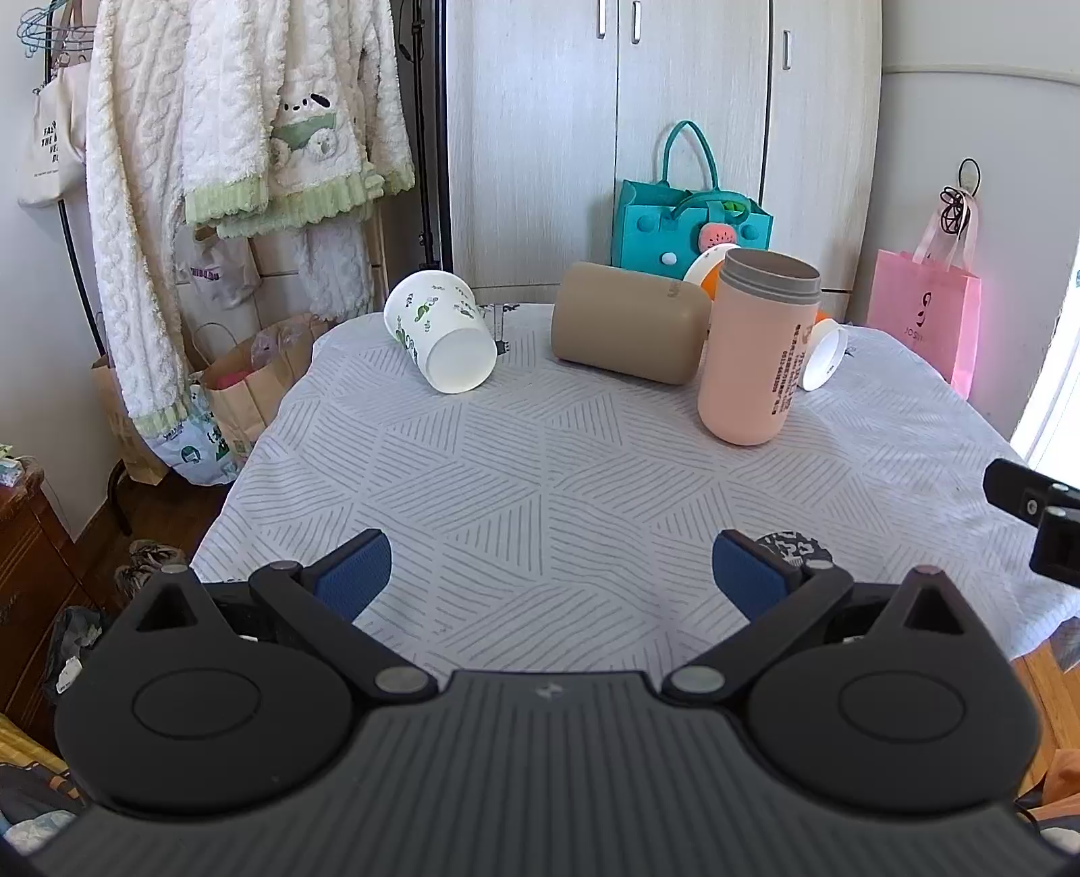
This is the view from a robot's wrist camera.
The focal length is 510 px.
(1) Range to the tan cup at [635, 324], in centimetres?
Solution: 34.0 cm
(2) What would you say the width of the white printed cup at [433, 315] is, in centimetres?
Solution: 5.9 cm
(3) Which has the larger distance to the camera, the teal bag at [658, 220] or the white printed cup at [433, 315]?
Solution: the teal bag
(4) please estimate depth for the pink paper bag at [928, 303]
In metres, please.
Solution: 0.816 m
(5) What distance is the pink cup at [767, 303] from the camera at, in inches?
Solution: 9.8 in
